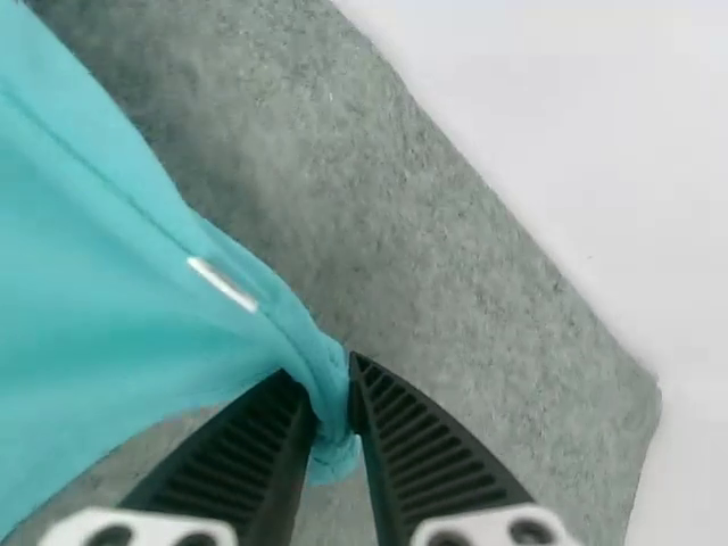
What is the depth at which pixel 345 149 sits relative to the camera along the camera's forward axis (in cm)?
29.0

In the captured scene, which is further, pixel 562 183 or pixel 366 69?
pixel 562 183

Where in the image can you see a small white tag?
(222, 286)

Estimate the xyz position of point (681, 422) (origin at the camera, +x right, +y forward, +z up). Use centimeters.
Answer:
(26.2, 44.0, -12.8)

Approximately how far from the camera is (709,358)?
1.311ft

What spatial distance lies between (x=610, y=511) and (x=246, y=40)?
432 millimetres

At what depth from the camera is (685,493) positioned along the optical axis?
41.9 cm

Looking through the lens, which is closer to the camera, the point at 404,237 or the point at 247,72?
the point at 247,72

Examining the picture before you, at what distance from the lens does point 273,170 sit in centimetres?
26.2

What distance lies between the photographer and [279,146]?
0.265m

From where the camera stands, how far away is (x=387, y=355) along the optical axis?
0.301 m

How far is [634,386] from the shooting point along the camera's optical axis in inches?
17.94

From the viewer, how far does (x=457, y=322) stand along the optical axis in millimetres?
339

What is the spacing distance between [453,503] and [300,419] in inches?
1.50

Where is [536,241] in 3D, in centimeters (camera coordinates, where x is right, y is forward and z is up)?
(12.4, 39.5, 2.4)

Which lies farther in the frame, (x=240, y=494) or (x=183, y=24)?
(x=183, y=24)

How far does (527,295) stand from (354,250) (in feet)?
0.526

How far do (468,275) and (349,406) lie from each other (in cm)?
23.8
